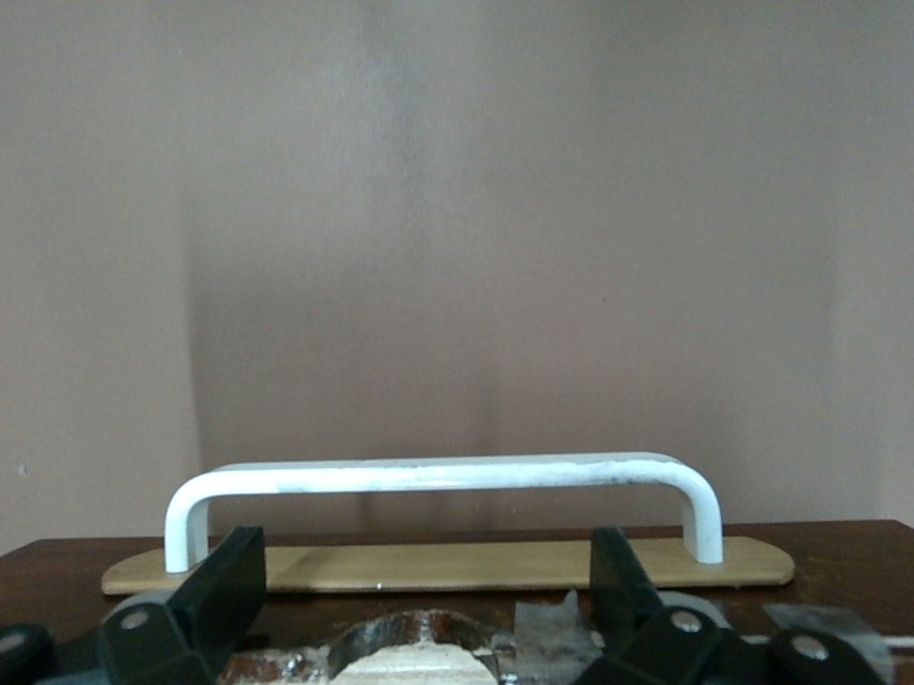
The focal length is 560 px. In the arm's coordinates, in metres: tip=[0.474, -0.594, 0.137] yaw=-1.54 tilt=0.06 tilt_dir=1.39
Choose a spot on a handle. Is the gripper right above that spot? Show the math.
Handle: at (442, 477)
Spot straight below the gripper: (459, 441)
Offset right in the picture ≈ 0.004 m
Offset up in the picture ≈ 0.022 m (measured parallel to the ground, though from here the point appears below the landing spot)
Picture right, in the arm's axes = (cos(yaw), sin(yaw)) = (cos(-1.54), sin(-1.54)) = (0.031, -1.000)
Picture up, in the arm's axes = (-sin(yaw), cos(yaw)) = (1.000, 0.031)
Move = offset right · picture right + offset up · picture up = 0.004 · (0.031, -1.000) + 0.022 · (1.000, 0.031) = (0.022, -0.003) m
Target = tip + move = (0.474, -0.594) + (0.022, -0.003) = (0.496, -0.597) m
Distance to move = √(0.022² + (-0.003)²) = 0.022 m
Lined up (within 0.02 m)? 0.022 ≥ 0.02, so no
